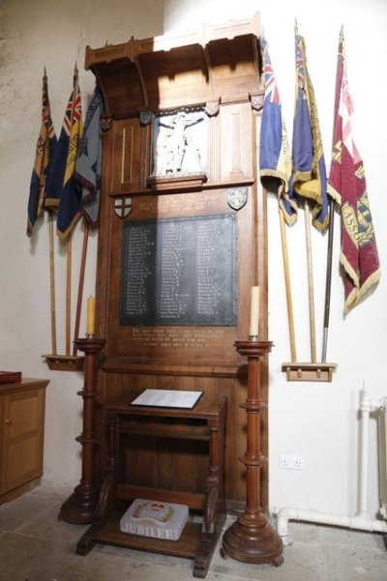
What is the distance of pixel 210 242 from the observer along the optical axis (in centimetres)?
246

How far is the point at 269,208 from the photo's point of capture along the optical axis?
2469 mm

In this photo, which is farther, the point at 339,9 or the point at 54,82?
the point at 54,82

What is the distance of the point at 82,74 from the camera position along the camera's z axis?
3.09 metres

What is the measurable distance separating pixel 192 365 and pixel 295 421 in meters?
0.69

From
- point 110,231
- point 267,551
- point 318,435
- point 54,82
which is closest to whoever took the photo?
point 267,551

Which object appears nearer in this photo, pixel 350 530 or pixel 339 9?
pixel 350 530

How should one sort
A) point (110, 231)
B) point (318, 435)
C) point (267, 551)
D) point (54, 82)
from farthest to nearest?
point (54, 82) > point (110, 231) > point (318, 435) > point (267, 551)

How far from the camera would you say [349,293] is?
2.25 m

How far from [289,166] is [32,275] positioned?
6.65 feet

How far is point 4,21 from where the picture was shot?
11.6ft

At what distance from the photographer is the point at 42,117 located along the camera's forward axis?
3.11 metres

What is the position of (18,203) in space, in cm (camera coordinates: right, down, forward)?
(-141, -70, 313)

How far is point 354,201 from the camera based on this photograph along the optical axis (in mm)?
2256

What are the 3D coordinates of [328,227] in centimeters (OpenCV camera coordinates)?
(81, -38, 234)

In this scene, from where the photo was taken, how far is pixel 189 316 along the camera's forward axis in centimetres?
244

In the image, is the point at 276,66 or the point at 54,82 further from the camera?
the point at 54,82

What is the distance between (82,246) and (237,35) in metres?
1.70

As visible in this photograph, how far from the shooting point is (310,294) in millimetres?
2311

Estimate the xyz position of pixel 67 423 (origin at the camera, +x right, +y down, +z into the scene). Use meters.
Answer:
(-0.90, 0.95, 2.75)

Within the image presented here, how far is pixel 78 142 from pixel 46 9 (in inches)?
59.9

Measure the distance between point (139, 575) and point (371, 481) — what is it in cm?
131

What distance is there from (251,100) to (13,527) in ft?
9.47
